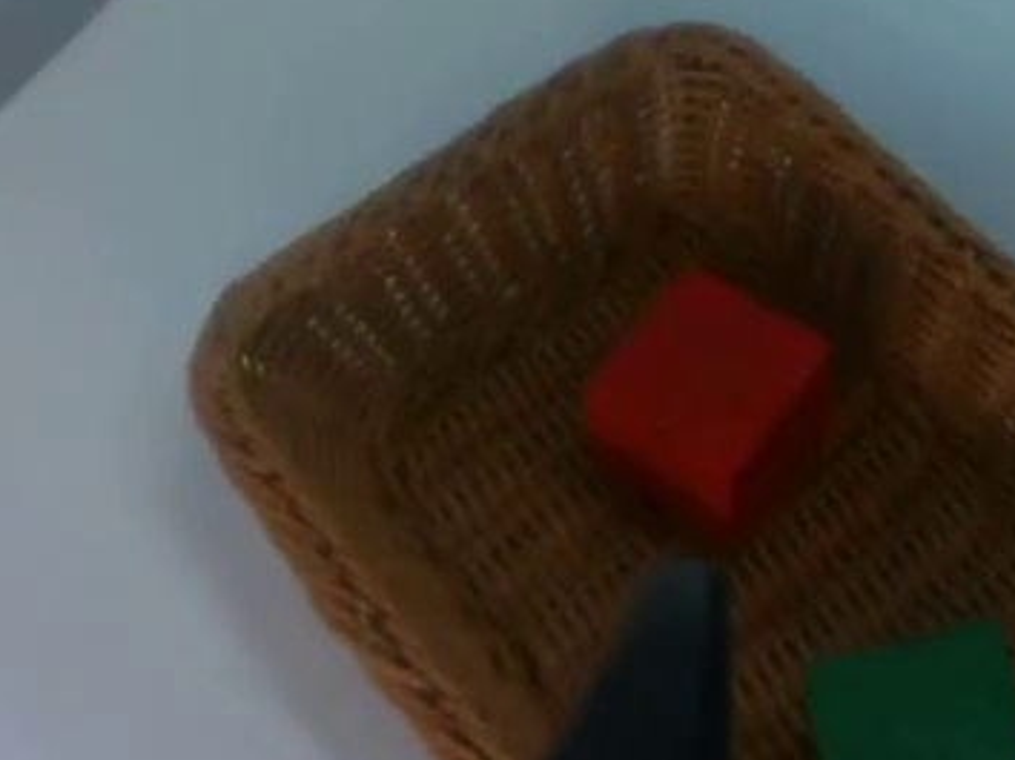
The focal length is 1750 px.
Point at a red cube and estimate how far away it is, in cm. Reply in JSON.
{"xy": [709, 400], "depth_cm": 46.2}
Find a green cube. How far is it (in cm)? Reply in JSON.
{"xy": [924, 738], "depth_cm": 40.6}
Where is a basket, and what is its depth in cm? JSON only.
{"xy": [339, 425], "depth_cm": 50.9}
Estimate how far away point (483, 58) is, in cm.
62.0
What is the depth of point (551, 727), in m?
0.46
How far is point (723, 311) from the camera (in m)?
0.48
